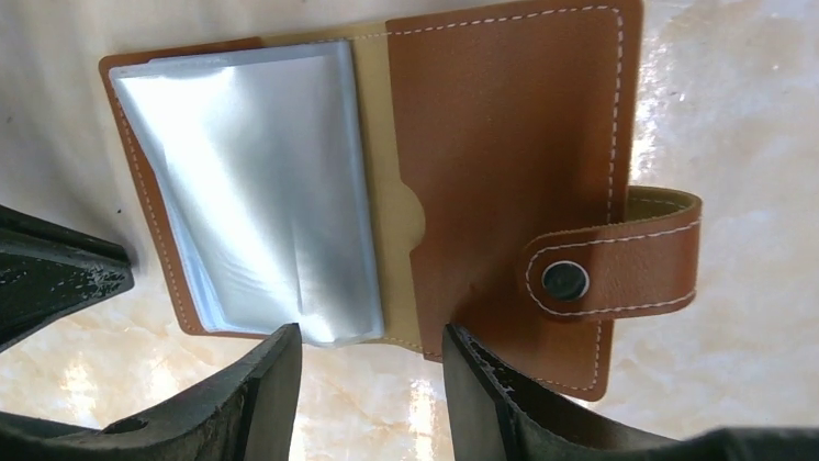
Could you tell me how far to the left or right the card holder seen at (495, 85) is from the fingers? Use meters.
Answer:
right 0.033 m
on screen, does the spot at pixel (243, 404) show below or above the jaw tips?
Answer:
below
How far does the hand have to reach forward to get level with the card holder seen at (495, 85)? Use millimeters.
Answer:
35 mm
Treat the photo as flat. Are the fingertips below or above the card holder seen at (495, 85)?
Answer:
below
